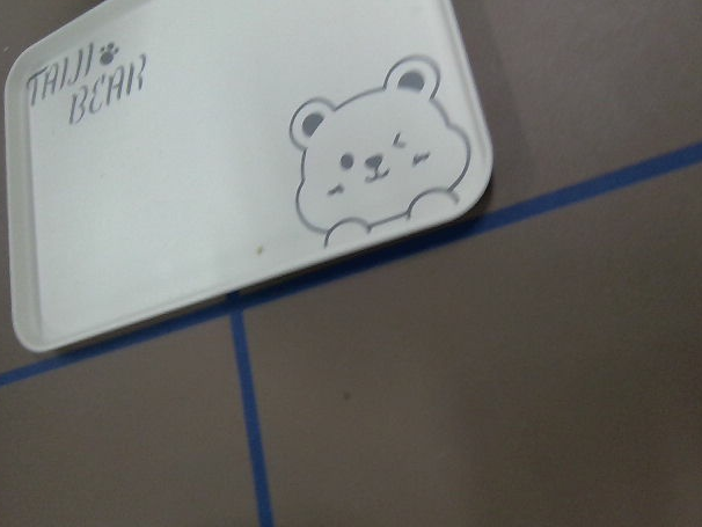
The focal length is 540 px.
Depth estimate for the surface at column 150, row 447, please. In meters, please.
Looks like 0.372 m.
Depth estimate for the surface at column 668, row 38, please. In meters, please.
Looks like 0.286 m.
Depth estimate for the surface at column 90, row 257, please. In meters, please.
Looks like 0.418 m.
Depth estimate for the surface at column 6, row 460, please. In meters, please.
Looks like 0.422 m.
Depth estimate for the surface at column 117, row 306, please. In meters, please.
Looks like 0.399 m.
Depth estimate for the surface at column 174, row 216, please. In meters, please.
Looks like 0.393 m.
